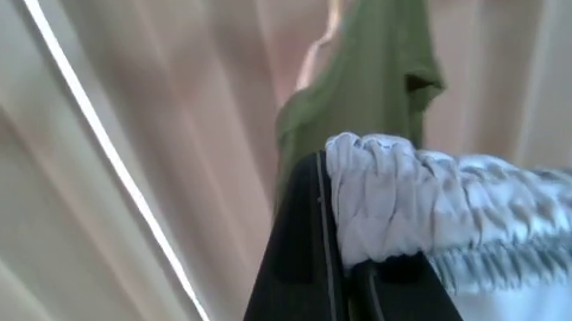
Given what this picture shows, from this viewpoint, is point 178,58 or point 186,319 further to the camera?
point 186,319

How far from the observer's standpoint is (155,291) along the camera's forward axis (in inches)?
25.56

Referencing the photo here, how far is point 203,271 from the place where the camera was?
651 mm

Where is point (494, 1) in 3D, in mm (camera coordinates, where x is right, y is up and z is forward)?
(294, 224, 542)

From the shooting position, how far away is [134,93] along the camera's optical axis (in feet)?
1.58

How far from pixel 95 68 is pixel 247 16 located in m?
0.19

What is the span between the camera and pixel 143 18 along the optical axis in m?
0.45

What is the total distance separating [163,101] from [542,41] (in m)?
0.57

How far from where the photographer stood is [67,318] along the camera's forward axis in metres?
0.63

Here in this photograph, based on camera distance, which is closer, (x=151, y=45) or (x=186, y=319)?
(x=151, y=45)

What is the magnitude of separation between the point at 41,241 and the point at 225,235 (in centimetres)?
25.9

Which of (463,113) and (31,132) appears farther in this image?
(463,113)

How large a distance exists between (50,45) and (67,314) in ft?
1.43

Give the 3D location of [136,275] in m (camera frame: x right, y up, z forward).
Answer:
(-0.239, -0.184, 0.618)

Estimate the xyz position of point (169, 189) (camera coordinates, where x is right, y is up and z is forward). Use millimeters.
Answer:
(-165, -42, 557)

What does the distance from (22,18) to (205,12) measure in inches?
7.20

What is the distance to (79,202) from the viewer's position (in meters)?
0.52

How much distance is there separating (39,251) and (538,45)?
810 millimetres

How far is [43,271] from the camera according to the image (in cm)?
57.5

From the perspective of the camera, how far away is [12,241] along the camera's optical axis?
535 millimetres

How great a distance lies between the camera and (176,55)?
47.6 centimetres
